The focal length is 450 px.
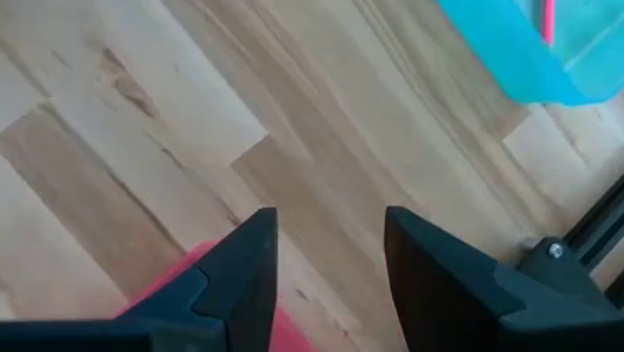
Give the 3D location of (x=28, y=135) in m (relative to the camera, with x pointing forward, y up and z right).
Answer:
(0.261, 0.024, -0.170)

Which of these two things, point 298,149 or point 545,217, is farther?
point 545,217

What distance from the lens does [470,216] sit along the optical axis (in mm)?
333

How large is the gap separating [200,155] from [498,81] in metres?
0.22

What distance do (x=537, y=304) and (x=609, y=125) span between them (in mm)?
368

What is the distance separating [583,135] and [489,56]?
0.346 feet

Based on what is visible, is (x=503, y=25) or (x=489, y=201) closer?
(x=503, y=25)

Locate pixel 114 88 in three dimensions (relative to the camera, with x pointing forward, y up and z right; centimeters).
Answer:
(27.3, 5.5, -12.3)

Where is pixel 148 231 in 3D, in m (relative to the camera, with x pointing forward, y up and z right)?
(0.278, -0.034, -0.102)

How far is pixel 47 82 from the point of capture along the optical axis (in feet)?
0.86

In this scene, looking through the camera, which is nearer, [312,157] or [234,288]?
[234,288]

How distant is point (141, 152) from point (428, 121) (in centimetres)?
19.8

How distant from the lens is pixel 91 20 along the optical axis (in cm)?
26.9

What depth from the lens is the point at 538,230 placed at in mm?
347

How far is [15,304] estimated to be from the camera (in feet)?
0.85

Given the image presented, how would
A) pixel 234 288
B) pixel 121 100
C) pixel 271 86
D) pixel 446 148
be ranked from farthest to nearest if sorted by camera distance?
pixel 446 148 > pixel 271 86 > pixel 121 100 > pixel 234 288

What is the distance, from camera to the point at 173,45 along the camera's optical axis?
28.2cm

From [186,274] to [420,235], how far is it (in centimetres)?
4.5

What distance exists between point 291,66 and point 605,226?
0.26m

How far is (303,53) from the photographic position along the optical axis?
303 mm

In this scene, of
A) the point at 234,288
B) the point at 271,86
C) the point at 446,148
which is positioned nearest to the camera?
the point at 234,288

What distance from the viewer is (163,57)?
0.919ft

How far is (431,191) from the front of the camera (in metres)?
0.33
